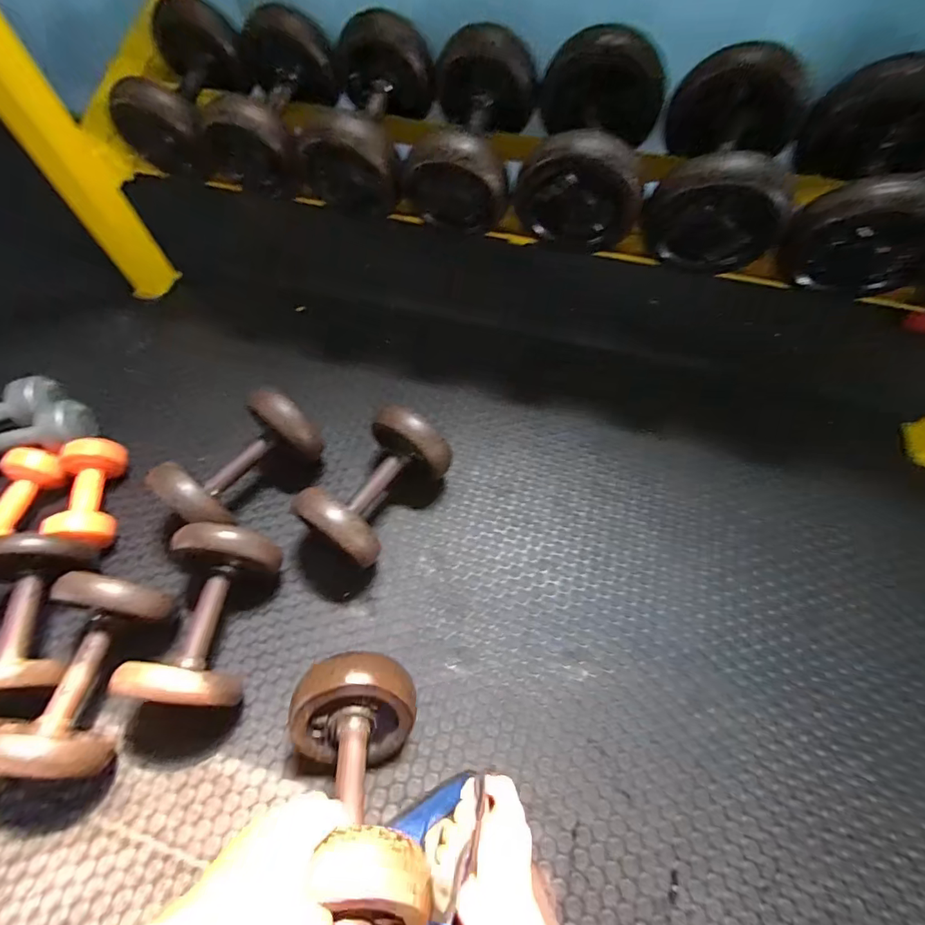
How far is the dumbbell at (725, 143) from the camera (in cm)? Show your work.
Endpoints: (756, 42), (701, 274)
Physical span: about 32.2 cm
Span in the image = sqrt((756 - 701)^2 + (274 - 42)^2) = 238 px
Focal length: about 460 px
Depth = focal length * physical span / span in the image = 460 * 32.2 / 238 = 62.2 cm
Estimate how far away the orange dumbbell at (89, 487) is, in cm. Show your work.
Endpoints: (102, 437), (76, 541)
Physical span: about 16.8 cm
Span in the image = sqrt((102 - 76)^2 + (541 - 437)^2) = 107 px
Depth = focal length * physical span / span in the image = 460 * 16.8 / 107 = 72.2 cm
